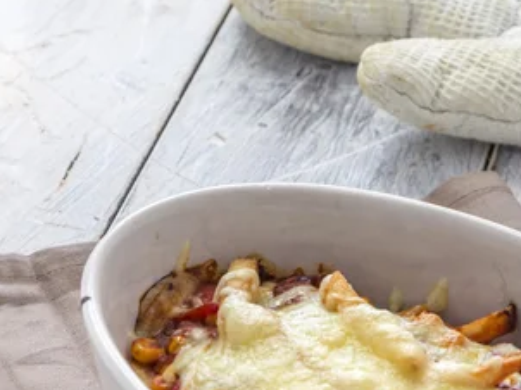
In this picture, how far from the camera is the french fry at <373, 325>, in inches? It's 31.3in away.
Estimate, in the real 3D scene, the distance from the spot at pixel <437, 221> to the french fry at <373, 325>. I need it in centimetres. Estimated: 7.4cm.
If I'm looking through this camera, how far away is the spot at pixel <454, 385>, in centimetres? It's about 77.6cm away.
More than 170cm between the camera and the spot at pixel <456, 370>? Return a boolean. false
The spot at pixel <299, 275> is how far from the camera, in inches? 34.4in or so.
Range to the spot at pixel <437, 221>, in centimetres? That's 85.5cm.
